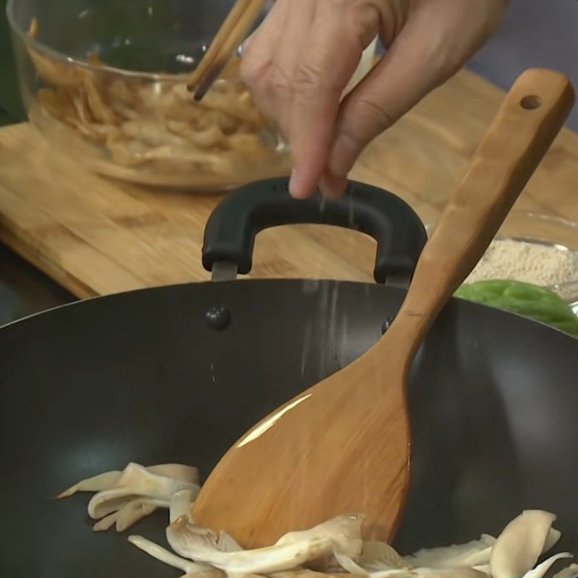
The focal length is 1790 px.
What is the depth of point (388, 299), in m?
0.91
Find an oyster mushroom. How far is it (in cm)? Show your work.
Position in the image: (268, 555)
Endpoints: (174, 550), (360, 542)
Size in the image = sqrt((360 - 174)**2 + (550 - 542)**2) = 186 px
Physical size ~ 8.5 cm
Depth = focal length * physical size / size in the image = 1790 * 8.5 / 186 = 81.8 cm
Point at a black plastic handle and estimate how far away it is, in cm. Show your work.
Position in the image: (313, 209)
Endpoints: (209, 220), (424, 229)
Size in the image = sqrt((424 - 209)**2 + (229 - 220)**2) = 215 px
Physical size ~ 11.0 cm
Depth = focal length * physical size / size in the image = 1790 * 11.0 / 215 = 91.6 cm
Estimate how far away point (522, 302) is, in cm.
97.6
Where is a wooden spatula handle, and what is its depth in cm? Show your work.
Position in the image: (488, 192)
Endpoints: (410, 337), (557, 73)
Size in the image = sqrt((557 - 410)**2 + (337 - 73)**2) = 302 px
Physical size ~ 14.8 cm
Depth = focal length * physical size / size in the image = 1790 * 14.8 / 302 = 87.7 cm
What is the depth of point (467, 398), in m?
0.90
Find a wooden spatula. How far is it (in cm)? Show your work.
Position in the image: (371, 391)
Endpoints: (255, 546), (566, 80)
Size in the image = sqrt((566 - 255)**2 + (546 - 80)**2) = 560 px
Physical size ~ 26.8 cm
Depth = focal length * physical size / size in the image = 1790 * 26.8 / 560 = 85.7 cm
